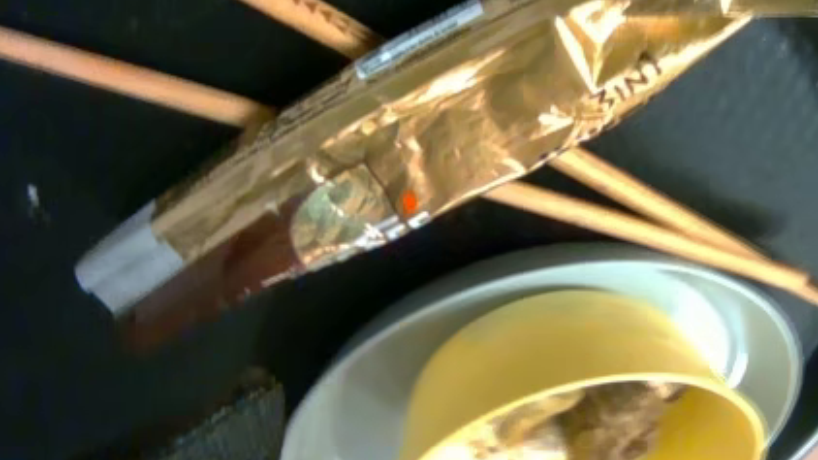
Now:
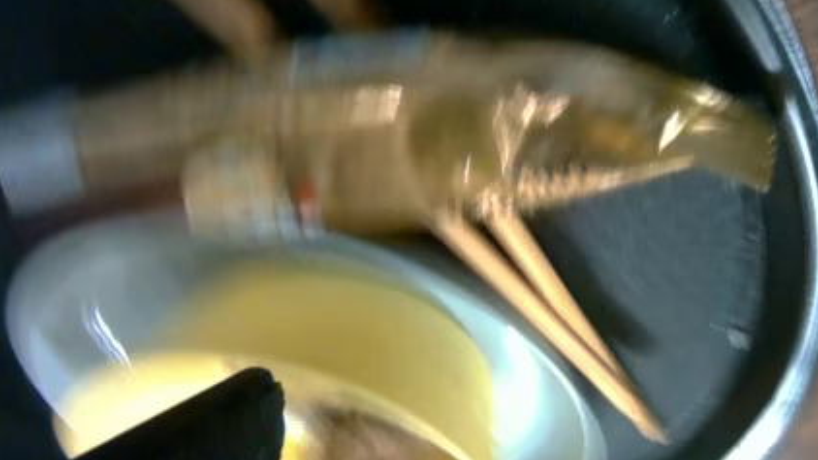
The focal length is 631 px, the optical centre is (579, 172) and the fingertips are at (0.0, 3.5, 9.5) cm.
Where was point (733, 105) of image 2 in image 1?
out of view
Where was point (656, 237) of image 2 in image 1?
[746, 126]
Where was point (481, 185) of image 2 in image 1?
[570, 125]
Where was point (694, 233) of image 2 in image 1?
[775, 105]
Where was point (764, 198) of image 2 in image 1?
[817, 35]
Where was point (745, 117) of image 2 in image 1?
out of view
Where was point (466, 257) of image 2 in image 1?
[574, 219]
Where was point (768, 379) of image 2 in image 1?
out of view
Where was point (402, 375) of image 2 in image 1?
[622, 349]
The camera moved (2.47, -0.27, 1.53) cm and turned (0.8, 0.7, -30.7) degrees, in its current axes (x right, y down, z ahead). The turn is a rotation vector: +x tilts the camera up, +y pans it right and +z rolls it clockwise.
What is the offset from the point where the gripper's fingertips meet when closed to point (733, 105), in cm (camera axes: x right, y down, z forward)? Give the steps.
In image 1: out of view, so can't triangulate
Depth ≈ 12.2 cm
Right of the camera = (x - centre x) × depth / focal length = (733 - 579) × 12.2 / 631 = 3.0 cm
Down from the camera = (y - centre y) × depth / focal length = (105 - 172) × 12.2 / 631 = -1.3 cm
From the fingertips = (right, down, depth) - fingertips = (3.0, -1.3, 12.2) - (0.0, 3.5, 9.5) = (3.0, -4.8, 2.7) cm
Would the fingertips close on that exact spot? no
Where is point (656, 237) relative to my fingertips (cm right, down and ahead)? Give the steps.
In image 1: (746, 126)
Lens distortion: small
Corrected for the turn = (746, 126) rotated by (-0.8, -0.7, 30.7) degrees = (736, 224)
Shift in x = 736 - 656 = 80 px
Pixels from centre = 736 - 579 = 157 px
Depth = (focal length × move right - pixels from centre × move ahead) / shift = (631 × 2.47 - 157 × 1.53) / 80 = (1558.57 - 240.21) / 80 = 1318.36 / 80 = 16.5 cm
Right of the camera = (x - centre x) × depth / focal length = (656 - 579) × 16.5 / 631 = 2.0 cm
Down from the camera = (y - centre y) × depth / focal length = (237 - 172) × 16.5 / 631 = 1.7 cm
From the fingertips = (right, down, depth) - fingertips = (2.0, 1.7, 16.5) - (0.0, 3.5, 9.5) = (2.0, -1.8, 7.0) cm
Would the fingertips close on that exact spot? no
